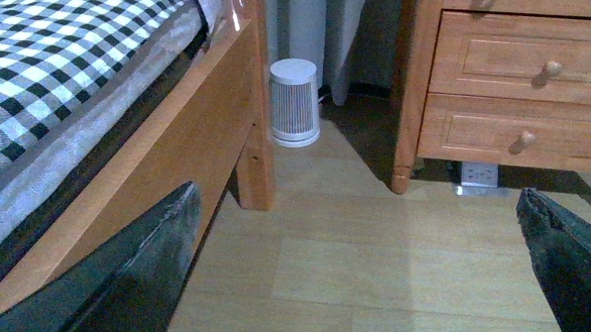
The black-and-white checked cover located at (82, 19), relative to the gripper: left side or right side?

Left.

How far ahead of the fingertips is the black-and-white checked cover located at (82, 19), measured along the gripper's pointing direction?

Around 20.4 centimetres.

